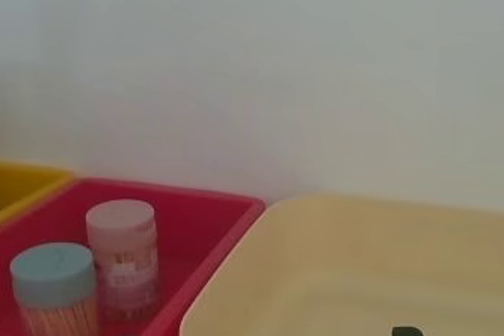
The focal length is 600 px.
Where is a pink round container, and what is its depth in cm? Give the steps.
Location: (119, 225)
Endpoints: (119, 200), (128, 319)
Apparent size = sqrt((128 - 119)**2 + (319 - 200)**2) = 119 px
Actual size ~ 8.8 cm
Distance = focal length * actual size / apparent size = 600 * 8.8 / 119 = 44.4 cm
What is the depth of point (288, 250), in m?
0.471
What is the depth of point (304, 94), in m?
0.451
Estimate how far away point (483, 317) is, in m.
0.440
